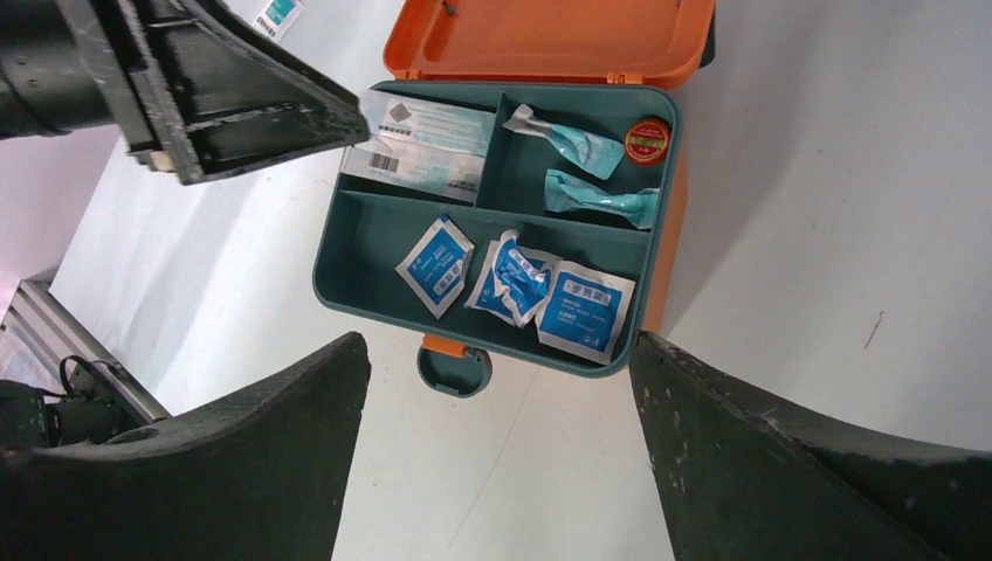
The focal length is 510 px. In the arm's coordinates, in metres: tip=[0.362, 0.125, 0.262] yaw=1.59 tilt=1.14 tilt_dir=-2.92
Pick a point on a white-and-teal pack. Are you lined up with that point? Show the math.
White-and-teal pack: at (584, 312)
Going straight down, the gripper lands at: (595, 363)
Error right in the image ≈ -0.005 m
Error up in the image ≈ 0.028 m
Image right, in the arm's axes = (cos(yaw), sin(yaw)) = (cos(1.59), sin(1.59)) = (-0.019, 1.000)
Image up, in the arm's axes = (-sin(yaw), cos(yaw)) = (-1.000, -0.019)
Move = error right × image right + error up × image up = -0.005 × (-0.019, 1.000) + 0.028 × (-1.000, -0.019) = (-0.028, -0.006) m
New position = tip + move = (0.362, 0.125) + (-0.028, -0.006) = (0.334, 0.119) m
Distance to move = √((-0.028)² + (-0.006)²) = 0.029 m
Lined up (within 0.02 m)? 0.029 ≥ 0.02, so no
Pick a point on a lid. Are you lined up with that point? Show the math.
Lid: at (593, 41)
Going straight down, the gripper lands at: (595, 363)
Error right in the image ≈ 0.003 m
Error up in the image ≈ 0.206 m
Image right, in the arm's axes = (cos(yaw), sin(yaw)) = (cos(1.59), sin(1.59)) = (-0.019, 1.000)
Image up, in the arm's axes = (-sin(yaw), cos(yaw)) = (-1.000, -0.019)
Move = error right × image right + error up × image up = 0.003 × (-0.019, 1.000) + 0.206 × (-1.000, -0.019) = (-0.206, -0.001) m
New position = tip + move = (0.362, 0.125) + (-0.206, -0.001) = (0.156, 0.124) m
Distance to move = √((-0.206)² + (-0.001)²) = 0.206 m
Lined up (within 0.02 m)? 0.206 ≥ 0.02, so no
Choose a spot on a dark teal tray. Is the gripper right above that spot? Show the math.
Dark teal tray: at (380, 216)
Going straight down, the gripper lands at: (595, 363)
Error right in the image ≈ -0.147 m
Error up in the image ≈ 0.104 m
Image right, in the arm's axes = (cos(yaw), sin(yaw)) = (cos(1.59), sin(1.59)) = (-0.019, 1.000)
Image up, in the arm's axes = (-sin(yaw), cos(yaw)) = (-1.000, -0.019)
Move = error right × image right + error up × image up = -0.147 × (-0.019, 1.000) + 0.104 × (-1.000, -0.019) = (-0.101, -0.149) m
New position = tip + move = (0.362, 0.125) + (-0.101, -0.149) = (0.261, -0.024) m
Distance to move = √((-0.101)² + (-0.149)²) = 0.180 m
Lined up (within 0.02 m)? 0.180 ≥ 0.02, so no
